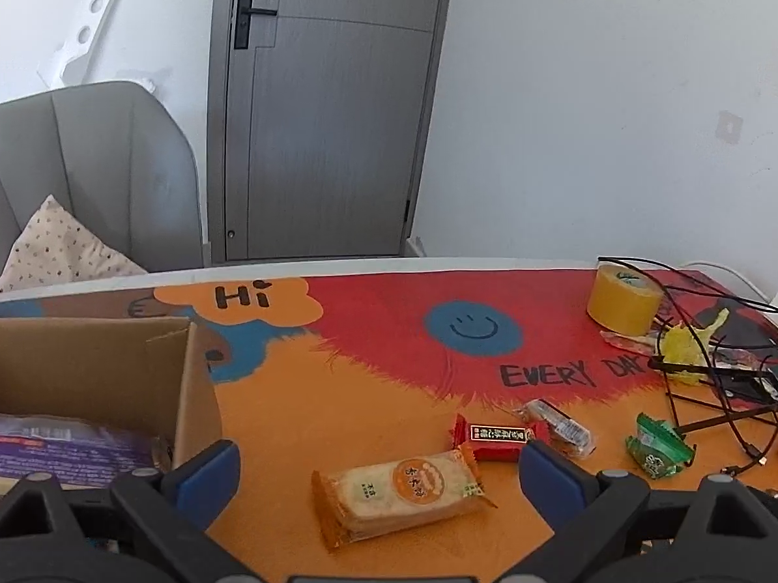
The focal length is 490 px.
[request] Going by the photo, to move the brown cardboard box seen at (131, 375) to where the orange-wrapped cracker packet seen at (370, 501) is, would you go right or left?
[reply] right
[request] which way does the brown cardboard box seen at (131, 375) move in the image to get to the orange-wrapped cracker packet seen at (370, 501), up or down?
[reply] down
